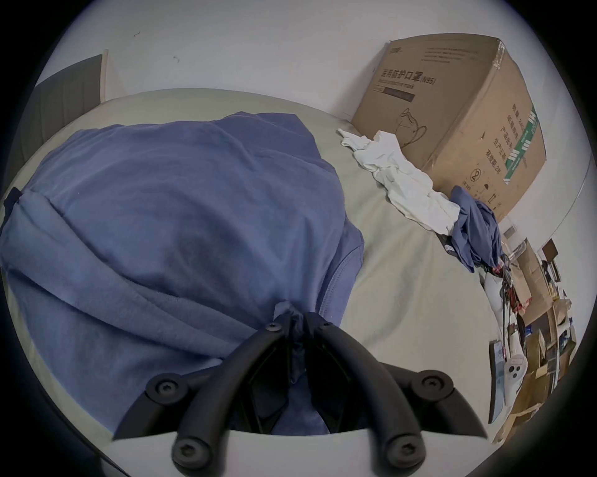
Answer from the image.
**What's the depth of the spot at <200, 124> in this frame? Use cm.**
It's about 18.8 cm away.

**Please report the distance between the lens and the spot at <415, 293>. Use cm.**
15.1 cm, roughly.

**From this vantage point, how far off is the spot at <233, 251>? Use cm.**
Roughly 11.6 cm from the viewpoint.

